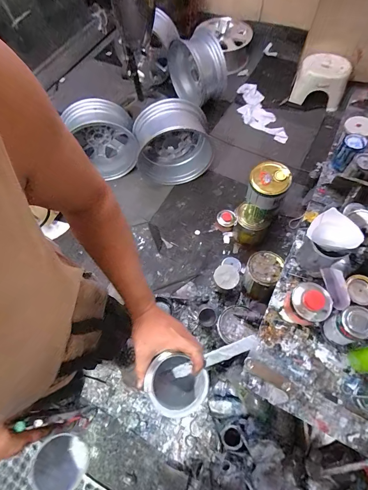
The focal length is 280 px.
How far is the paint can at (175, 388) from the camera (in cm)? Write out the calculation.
Edges: (176, 352), (176, 418)
Actual span: about 12.7 cm
Span in pixels = 418 - 352 = 66 px
Depth = focal length * actual span / span in pixels = 280 * 12.7 / 66 = 53.9 cm
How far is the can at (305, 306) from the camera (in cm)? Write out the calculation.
Edges: (279, 311), (331, 311)
Actual span: about 13.7 cm
Span in pixels = 331 - 279 = 52 px
Depth = focal length * actual span / span in pixels = 280 * 13.7 / 52 = 73.8 cm
